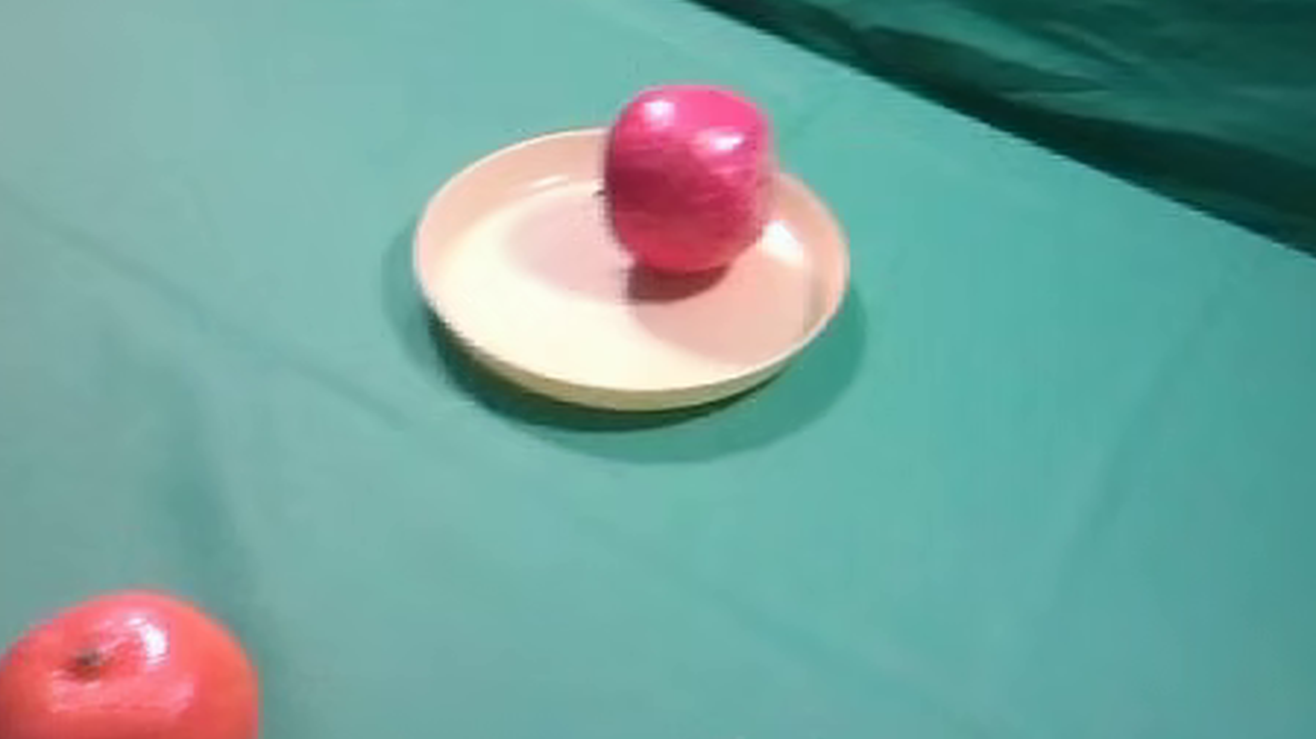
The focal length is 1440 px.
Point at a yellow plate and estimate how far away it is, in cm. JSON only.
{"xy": [537, 303], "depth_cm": 62.4}
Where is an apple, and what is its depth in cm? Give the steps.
Location: (687, 177)
Opposite edges: (602, 190), (775, 190)
Span in the image = 775 - 602 = 173 px
Real span ~ 7.2 cm
Distance from the camera = focal length * real span / span in the image = 1440 * 7.2 / 173 = 59.9 cm
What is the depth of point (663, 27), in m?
0.811
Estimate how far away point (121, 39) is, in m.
0.743
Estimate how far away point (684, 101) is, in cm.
59.5
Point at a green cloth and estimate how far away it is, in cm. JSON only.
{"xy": [1226, 538], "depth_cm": 57.2}
